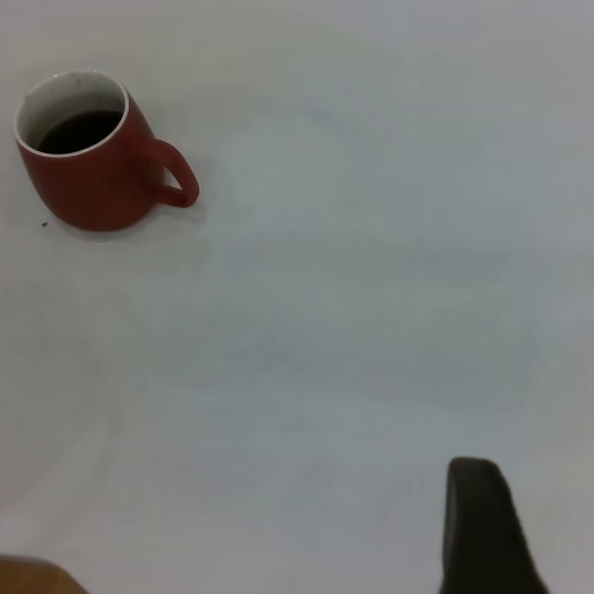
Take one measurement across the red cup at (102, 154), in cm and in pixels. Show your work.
True size ≈ 10.1 cm
Edges: (44, 204), (145, 118)
Size in pixels = √((145 − 44)² + (204 − 118)²) = 133 px
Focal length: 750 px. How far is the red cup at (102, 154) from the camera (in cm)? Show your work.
Depth = focal length × true size ÷ size in pixels = 750 × 10.1 ÷ 133 = 57.0 cm
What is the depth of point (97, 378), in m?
0.52
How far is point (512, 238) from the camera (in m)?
0.56
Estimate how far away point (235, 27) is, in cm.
68.7
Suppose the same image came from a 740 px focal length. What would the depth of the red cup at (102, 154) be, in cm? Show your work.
Depth = focal length × true size ÷ size in pixels = 740 × 10.1 ÷ 133 = 56.2 cm
